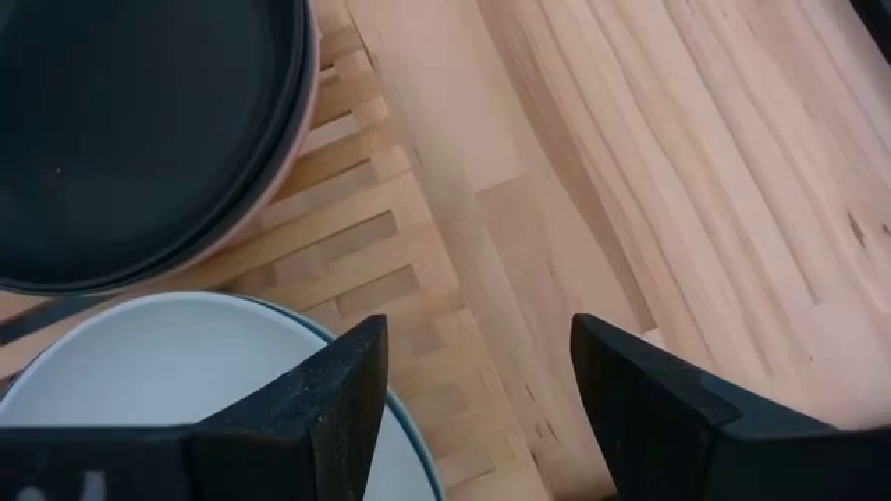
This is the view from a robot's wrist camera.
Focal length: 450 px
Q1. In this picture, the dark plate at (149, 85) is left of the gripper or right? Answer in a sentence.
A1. With the gripper as reference, the dark plate at (149, 85) sits to the left.

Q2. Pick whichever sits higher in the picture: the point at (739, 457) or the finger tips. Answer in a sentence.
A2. The finger tips are higher in the picture.

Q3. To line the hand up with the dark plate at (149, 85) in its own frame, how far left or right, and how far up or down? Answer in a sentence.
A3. The sideways and vertical offset from the gripper's axis to the dark plate at (149, 85) is 0.142 metres to the left and 0.056 metres up.

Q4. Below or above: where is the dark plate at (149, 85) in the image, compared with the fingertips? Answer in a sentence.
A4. In the image, the dark plate at (149, 85) is above the fingertips.

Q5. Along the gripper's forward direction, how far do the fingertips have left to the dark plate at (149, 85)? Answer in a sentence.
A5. The approach depth from the fingertips to the dark plate at (149, 85) is about 0.117 metres.

